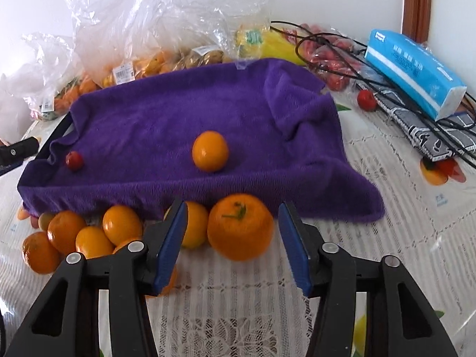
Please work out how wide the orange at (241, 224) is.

40 mm.

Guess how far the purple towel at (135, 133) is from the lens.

250 mm.

